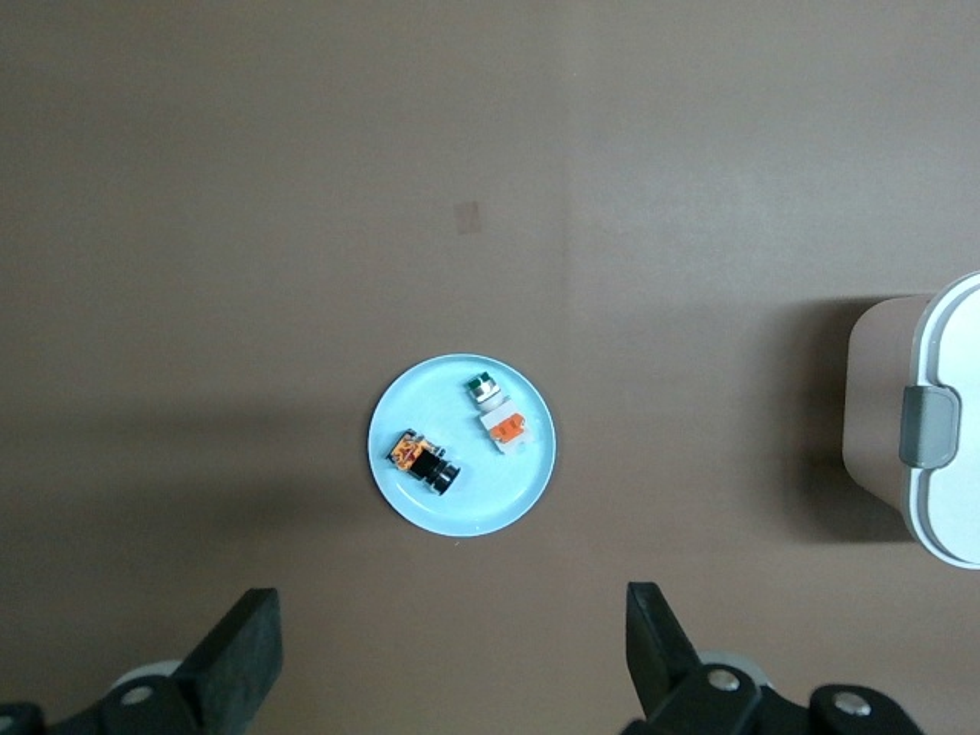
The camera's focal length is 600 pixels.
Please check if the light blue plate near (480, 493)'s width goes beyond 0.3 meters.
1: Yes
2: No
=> 2: No
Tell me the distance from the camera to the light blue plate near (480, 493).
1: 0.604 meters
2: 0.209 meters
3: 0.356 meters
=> 1: 0.604 meters
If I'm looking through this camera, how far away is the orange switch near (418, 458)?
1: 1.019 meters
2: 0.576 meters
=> 2: 0.576 meters
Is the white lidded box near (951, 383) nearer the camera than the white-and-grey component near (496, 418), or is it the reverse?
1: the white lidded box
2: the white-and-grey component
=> 1: the white lidded box
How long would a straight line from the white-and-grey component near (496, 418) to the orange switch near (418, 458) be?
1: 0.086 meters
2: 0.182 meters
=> 1: 0.086 meters
